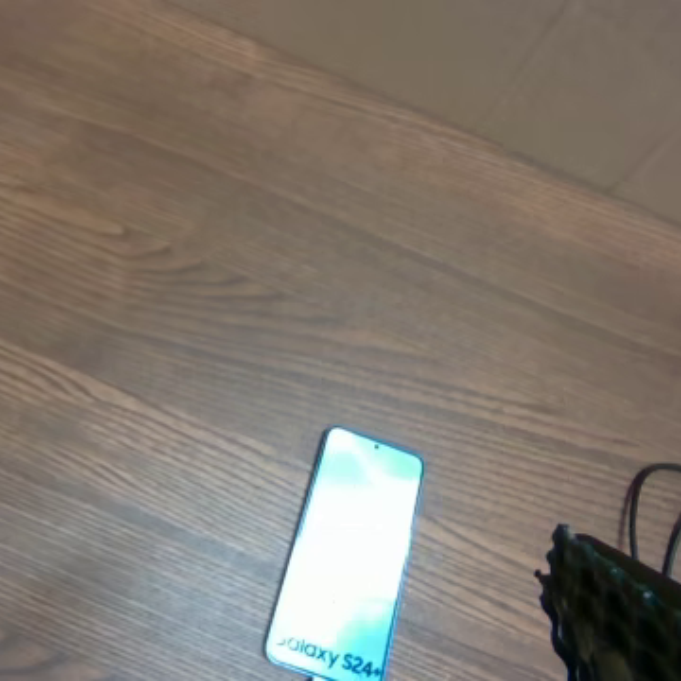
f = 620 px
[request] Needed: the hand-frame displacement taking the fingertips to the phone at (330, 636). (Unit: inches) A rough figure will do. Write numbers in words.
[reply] right by two inches; down by ten inches; forward by eight inches
